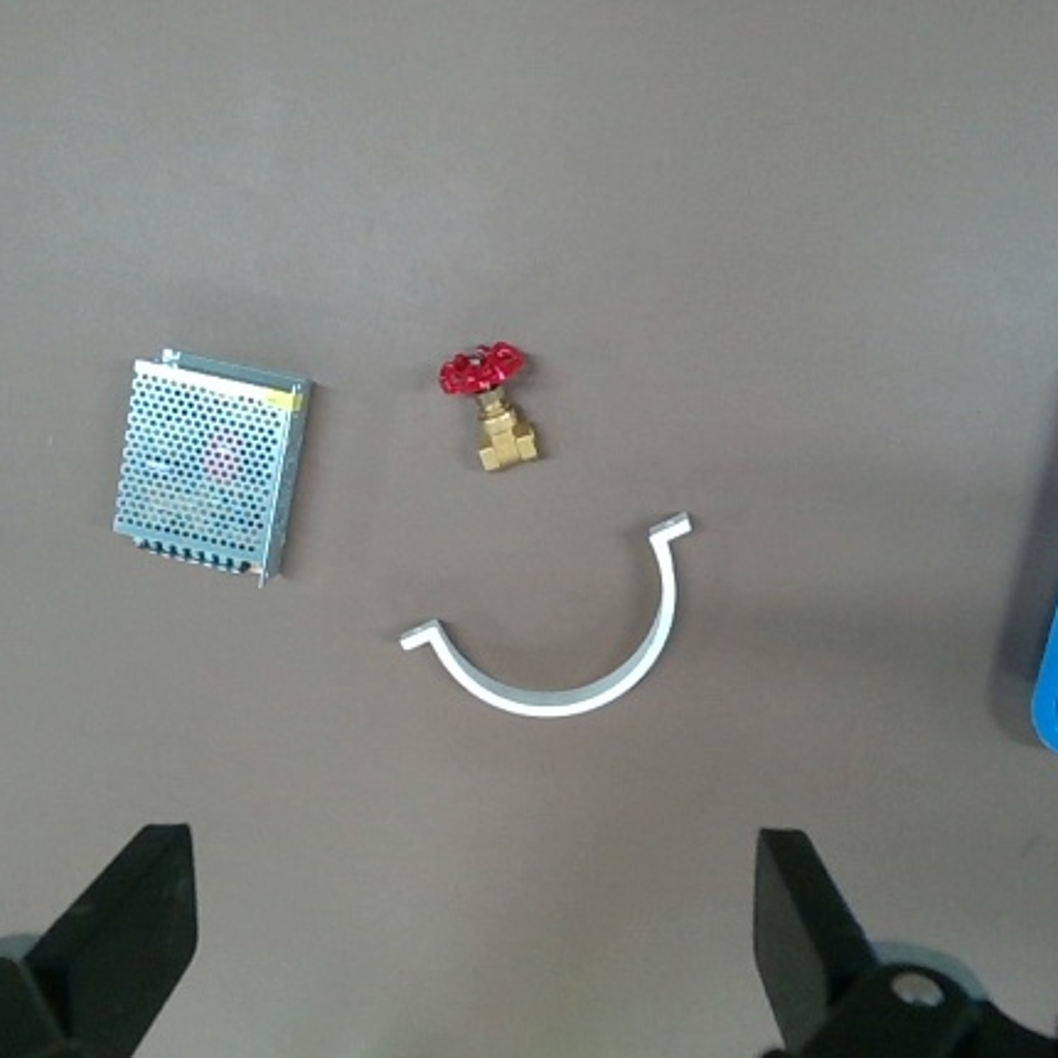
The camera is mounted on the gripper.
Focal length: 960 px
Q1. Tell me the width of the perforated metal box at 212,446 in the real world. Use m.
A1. Somewhere near 0.11 m.

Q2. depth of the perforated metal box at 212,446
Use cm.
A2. Its depth is about 58 cm.

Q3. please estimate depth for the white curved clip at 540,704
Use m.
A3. Estimated at 0.62 m.

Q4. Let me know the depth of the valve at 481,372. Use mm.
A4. That's 558 mm.

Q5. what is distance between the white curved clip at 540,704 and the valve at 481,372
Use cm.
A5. That's roughly 22 cm.

